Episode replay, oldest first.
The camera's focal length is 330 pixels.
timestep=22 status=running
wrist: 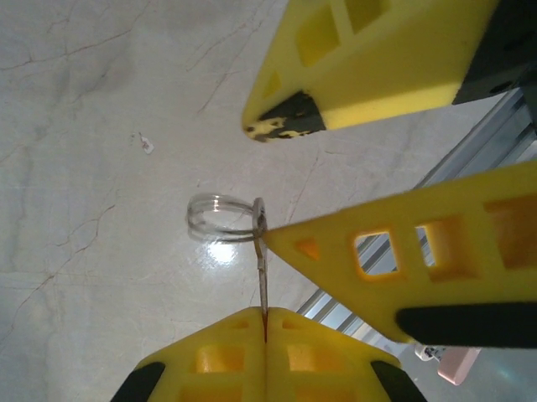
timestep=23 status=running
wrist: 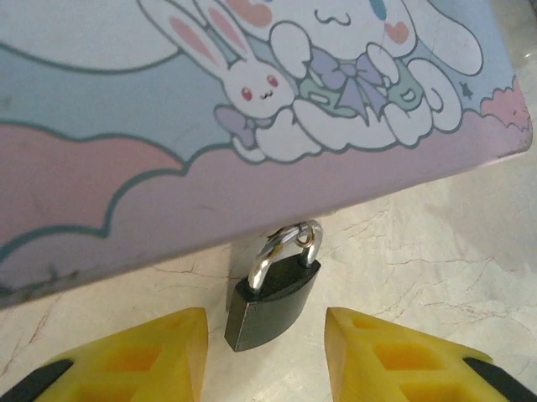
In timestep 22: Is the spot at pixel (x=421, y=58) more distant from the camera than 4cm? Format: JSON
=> {"estimate": true}
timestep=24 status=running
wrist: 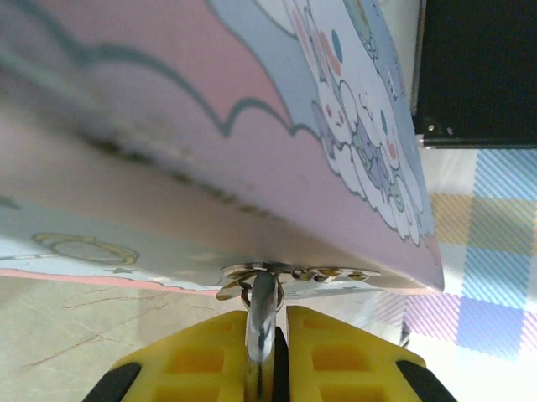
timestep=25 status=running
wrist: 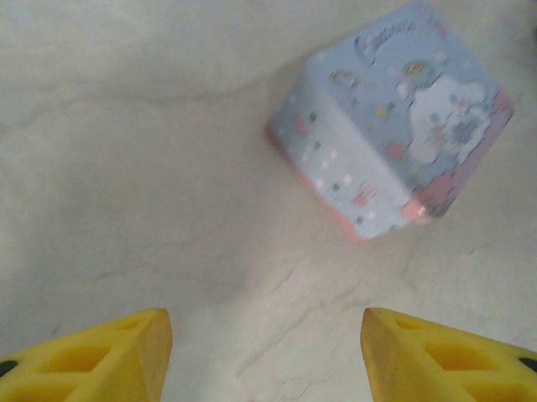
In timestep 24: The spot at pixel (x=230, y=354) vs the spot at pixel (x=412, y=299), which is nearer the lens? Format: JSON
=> {"estimate": "spot at pixel (x=230, y=354)"}
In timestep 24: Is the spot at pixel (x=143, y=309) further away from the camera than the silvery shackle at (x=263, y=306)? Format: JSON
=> {"estimate": true}
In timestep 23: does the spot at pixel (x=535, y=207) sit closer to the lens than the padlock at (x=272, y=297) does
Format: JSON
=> {"estimate": false}
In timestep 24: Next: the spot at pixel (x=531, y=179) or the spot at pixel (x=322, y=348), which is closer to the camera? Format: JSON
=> {"estimate": "spot at pixel (x=322, y=348)"}
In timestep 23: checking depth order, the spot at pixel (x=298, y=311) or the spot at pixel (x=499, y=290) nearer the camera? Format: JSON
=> {"estimate": "spot at pixel (x=298, y=311)"}
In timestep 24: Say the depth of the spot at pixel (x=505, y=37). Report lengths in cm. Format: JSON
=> {"estimate_cm": 39.1}
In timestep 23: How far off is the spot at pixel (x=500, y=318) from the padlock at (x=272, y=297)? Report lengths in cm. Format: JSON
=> {"estimate_cm": 18.8}
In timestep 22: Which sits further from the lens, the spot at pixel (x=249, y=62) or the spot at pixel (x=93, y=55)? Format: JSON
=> {"estimate": "spot at pixel (x=249, y=62)"}
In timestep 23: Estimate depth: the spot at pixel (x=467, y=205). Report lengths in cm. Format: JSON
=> {"estimate_cm": 21.8}
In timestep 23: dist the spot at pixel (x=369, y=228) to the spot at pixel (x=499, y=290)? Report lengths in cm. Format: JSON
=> {"estimate_cm": 12.0}
